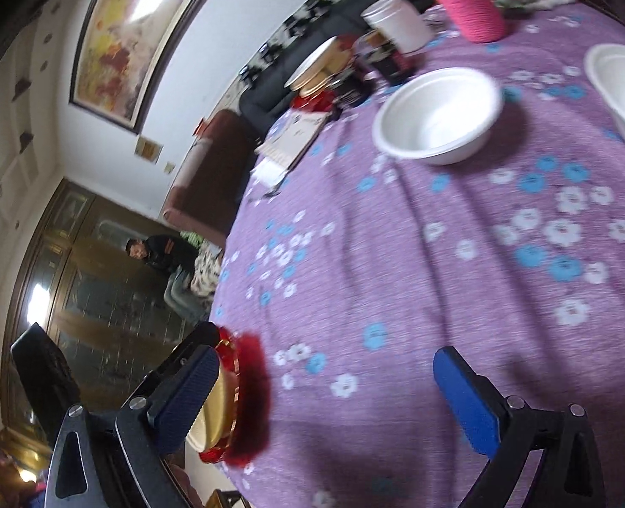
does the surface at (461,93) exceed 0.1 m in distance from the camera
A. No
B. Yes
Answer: B.
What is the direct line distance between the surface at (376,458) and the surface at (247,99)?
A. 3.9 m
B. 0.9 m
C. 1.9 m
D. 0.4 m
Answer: C.
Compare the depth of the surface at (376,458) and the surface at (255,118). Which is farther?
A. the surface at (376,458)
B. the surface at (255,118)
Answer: B.
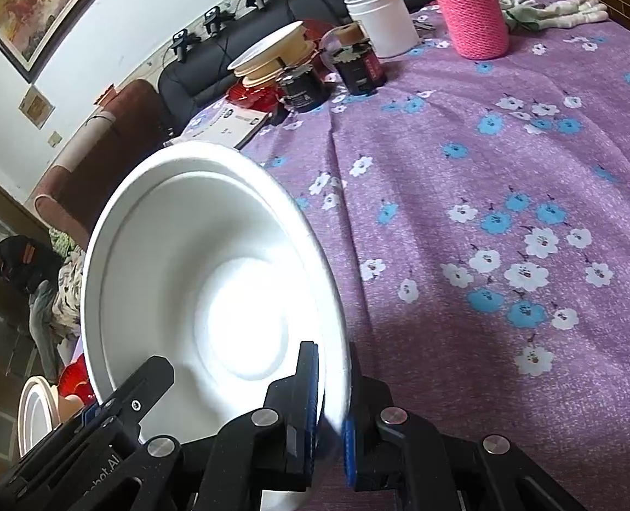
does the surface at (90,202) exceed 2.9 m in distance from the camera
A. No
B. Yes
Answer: A.
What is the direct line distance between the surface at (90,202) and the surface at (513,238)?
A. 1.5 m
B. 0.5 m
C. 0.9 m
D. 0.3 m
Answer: A.
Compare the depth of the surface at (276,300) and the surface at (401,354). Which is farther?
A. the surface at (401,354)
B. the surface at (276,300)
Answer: A.
